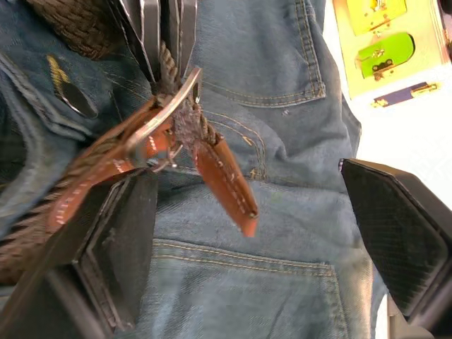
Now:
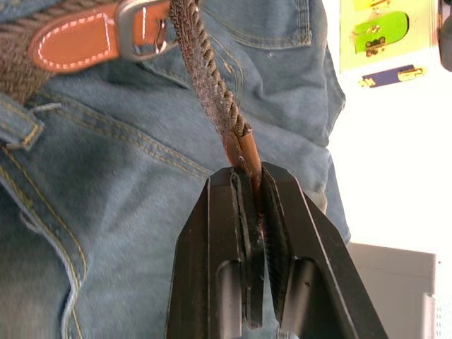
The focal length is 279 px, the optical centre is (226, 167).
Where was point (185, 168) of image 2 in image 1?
[222, 262]
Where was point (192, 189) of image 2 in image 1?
[232, 282]
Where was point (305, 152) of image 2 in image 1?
[338, 206]
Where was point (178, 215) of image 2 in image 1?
[222, 315]
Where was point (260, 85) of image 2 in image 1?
[283, 149]
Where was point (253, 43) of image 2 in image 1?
[266, 104]
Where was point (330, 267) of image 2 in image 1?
on the gripper
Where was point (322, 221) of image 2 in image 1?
on the gripper
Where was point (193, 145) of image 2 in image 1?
[227, 235]
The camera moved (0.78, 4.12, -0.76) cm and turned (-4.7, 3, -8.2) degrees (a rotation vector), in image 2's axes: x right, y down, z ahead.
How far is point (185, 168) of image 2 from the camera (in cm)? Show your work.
Same point in image 1: (222, 262)
Lens distortion: small
Corrected for the turn = (222, 262) rotated by (4.7, -3, 8.2) degrees = (196, 235)
Shift in y = 235 - 168 = 67 px
Pixels from centre = 235 - 167 = 68 px
Depth = (focal length * move down - pixels from centre * move ahead) / shift = (279 * 4.12 - 68 * (-0.76)) / 67 = (1149.48 - (-51.68)) / 67 = 1201.16 / 67 = 17.9 cm
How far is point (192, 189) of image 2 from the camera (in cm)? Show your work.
Same point in image 1: (232, 282)
Lens distortion: small
Corrected for the turn = (232, 282) rotated by (4.7, -3, 8.2) degrees = (203, 255)
Shift in y = 255 - 189 = 66 px
Pixels from centre = 255 - 167 = 88 px
Depth = (focal length * move down - pixels from centre * move ahead) / shift = (279 * 4.12 - 88 * (-0.76)) / 66 = (1149.48 - (-66.88)) / 66 = 1216.36 / 66 = 18.4 cm
